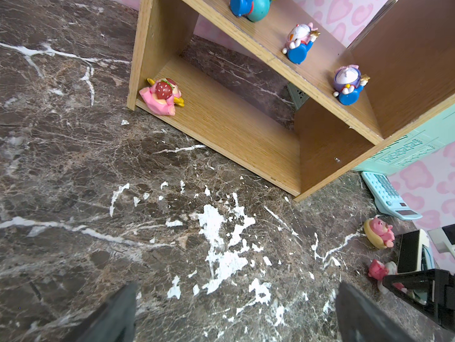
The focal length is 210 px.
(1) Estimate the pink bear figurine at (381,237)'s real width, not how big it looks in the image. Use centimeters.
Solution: roughly 5.1 cm
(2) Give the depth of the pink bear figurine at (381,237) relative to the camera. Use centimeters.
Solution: 43.9 cm.
